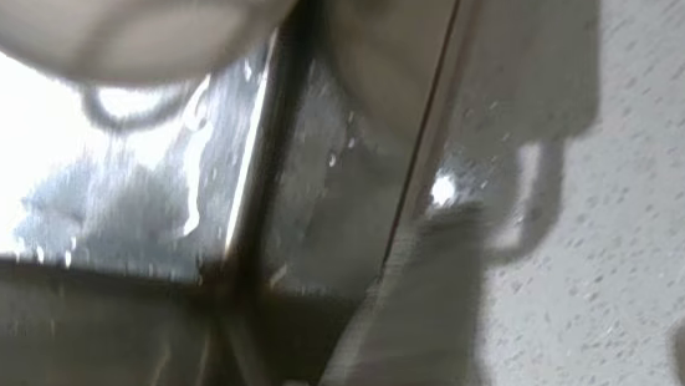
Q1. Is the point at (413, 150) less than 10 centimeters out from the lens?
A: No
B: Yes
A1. A

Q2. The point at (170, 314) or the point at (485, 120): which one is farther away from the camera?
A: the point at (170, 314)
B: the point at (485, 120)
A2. A

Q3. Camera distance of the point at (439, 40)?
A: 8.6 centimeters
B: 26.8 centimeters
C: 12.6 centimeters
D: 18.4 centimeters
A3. B

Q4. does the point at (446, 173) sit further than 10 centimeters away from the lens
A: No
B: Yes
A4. B

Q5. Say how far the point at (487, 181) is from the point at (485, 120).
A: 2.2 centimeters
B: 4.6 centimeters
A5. A

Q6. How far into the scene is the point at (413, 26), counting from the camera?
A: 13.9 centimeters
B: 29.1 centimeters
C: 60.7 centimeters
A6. B

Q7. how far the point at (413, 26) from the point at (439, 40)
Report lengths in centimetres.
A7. 2.5 centimeters

